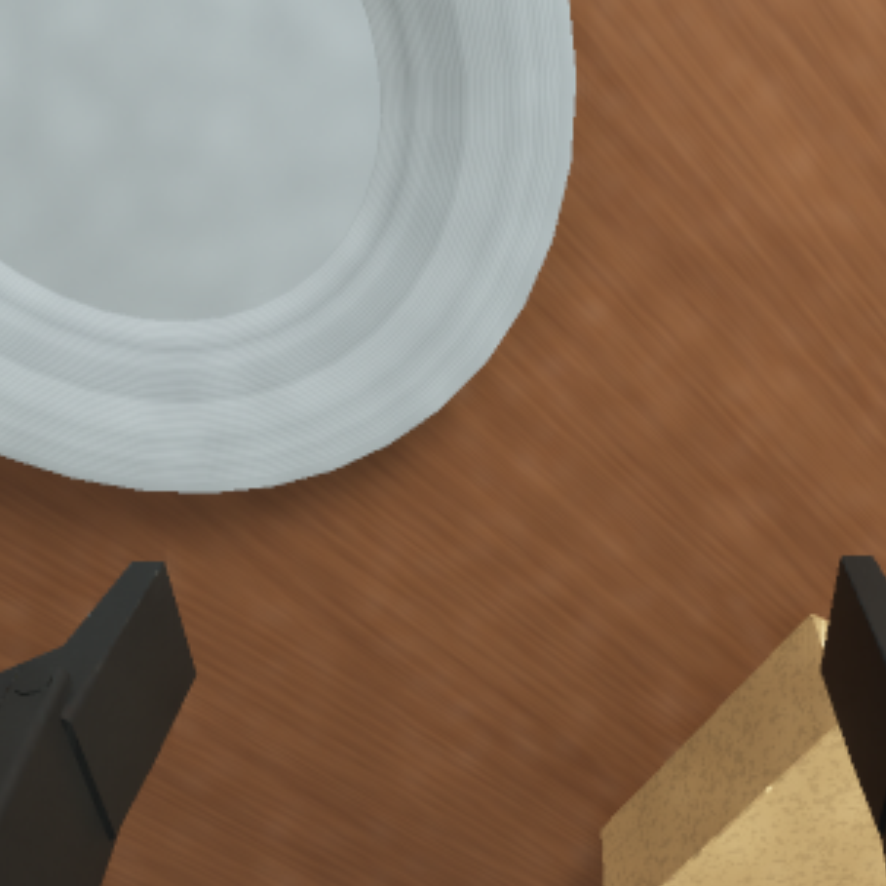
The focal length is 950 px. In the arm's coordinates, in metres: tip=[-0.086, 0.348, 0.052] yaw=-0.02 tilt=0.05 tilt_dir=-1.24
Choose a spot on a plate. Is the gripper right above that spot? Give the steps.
Plate: at (150, 71)
Where the gripper would land: (519, 321)
Gap right in the image ≈ -0.079 m
Gap up in the image ≈ 0.062 m
Image right, in the arm's axes = (cos(yaw), sin(yaw)) = (cos(-0.02), sin(-0.02)) = (1.000, -0.020)
Image up, in the arm's axes = (-sin(yaw), cos(yaw)) = (0.020, 1.000)
Move = gap right * image right + gap up * image up = -0.079 * (1.000, -0.020) + 0.062 * (0.020, 1.000) = (-0.078, 0.064) m
Goal = tip + move = (-0.086, 0.348) + (-0.078, 0.064) = (-0.164, 0.412) m
Length of the move = sqrt((-0.078)^2 + 0.064^2) = 0.101 m
Lined up (within 0.02 m)? 0.101 >= 0.02, so no
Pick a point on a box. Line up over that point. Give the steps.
Box: at (752, 837)
Where the gripper would land: (519, 321)
Gap right in the image ≈ 0.070 m
Gap up in the image ≈ -0.160 m
Image right, in the arm's axes = (cos(yaw), sin(yaw)) = (cos(-0.02), sin(-0.02)) = (1.000, -0.020)
Image up, in the arm's axes = (-sin(yaw), cos(yaw)) = (0.020, 1.000)
Move = gap right * image right + gap up * image up = 0.070 * (1.000, -0.020) + (-0.160) * (0.020, 1.000) = (0.067, -0.161) m
Goal = tip + move = (-0.086, 0.348) + (0.067, -0.161) = (-0.019, 0.187) m
Length of the move = sqrt(0.067^2 + (-0.161)^2) = 0.174 m
Lined up to begin with (within 0.02 m)? 0.174 >= 0.02, so no
